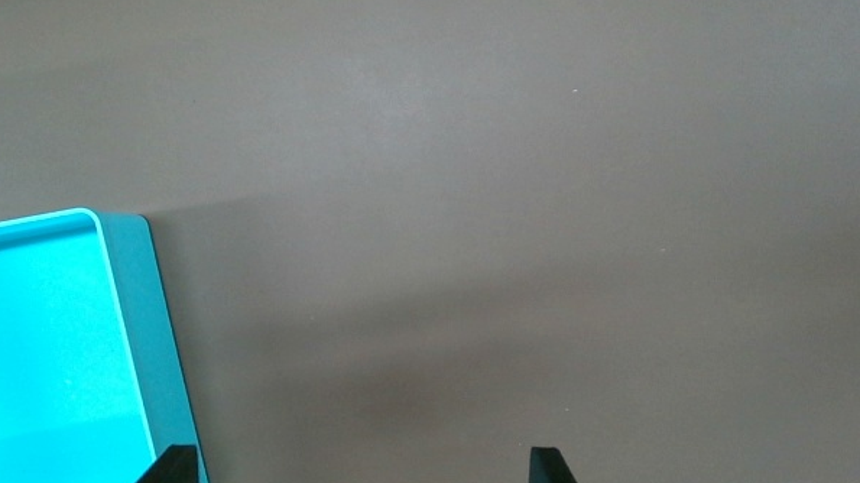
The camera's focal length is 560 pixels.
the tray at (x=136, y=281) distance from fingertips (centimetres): 37.5
